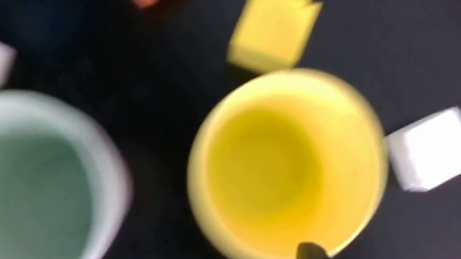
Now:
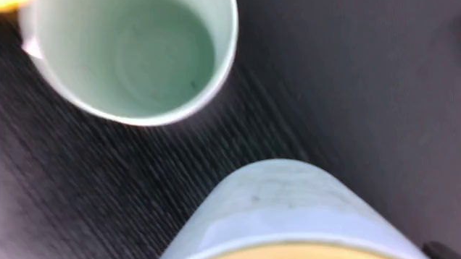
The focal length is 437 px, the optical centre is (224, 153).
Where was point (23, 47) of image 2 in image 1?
out of view
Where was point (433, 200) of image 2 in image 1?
out of view
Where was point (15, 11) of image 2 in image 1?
out of view
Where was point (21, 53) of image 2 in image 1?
out of view
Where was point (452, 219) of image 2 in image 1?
out of view
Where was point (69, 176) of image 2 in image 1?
out of view
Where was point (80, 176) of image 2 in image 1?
out of view
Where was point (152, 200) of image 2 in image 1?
out of view
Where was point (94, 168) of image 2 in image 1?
out of view
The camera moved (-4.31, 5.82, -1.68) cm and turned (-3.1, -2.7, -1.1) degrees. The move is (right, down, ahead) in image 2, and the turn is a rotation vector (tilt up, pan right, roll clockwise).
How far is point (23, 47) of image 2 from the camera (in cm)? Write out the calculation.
In image 1: out of view, so can't triangulate
Estimated depth ≈ 26.6 cm
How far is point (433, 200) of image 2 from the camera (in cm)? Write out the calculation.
In image 1: out of view, so can't triangulate
Estimated depth ≈ 27.0 cm
